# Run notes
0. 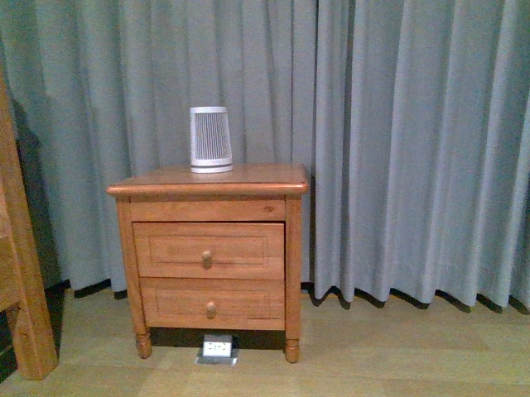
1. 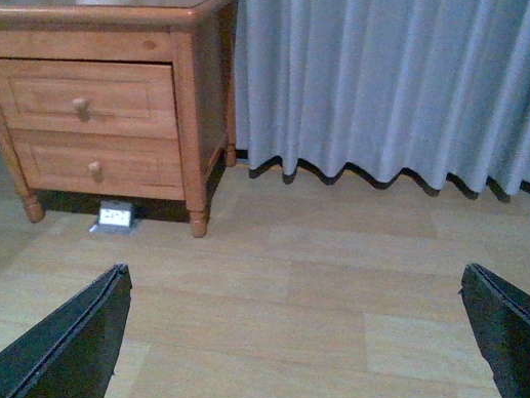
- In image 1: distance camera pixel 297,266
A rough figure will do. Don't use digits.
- eighty-nine centimetres
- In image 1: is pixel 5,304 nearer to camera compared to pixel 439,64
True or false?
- true
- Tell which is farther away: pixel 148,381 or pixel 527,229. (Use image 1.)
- pixel 527,229
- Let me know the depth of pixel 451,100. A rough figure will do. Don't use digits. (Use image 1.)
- ninety-three centimetres
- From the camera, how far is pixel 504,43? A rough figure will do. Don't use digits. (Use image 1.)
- eighty-six centimetres
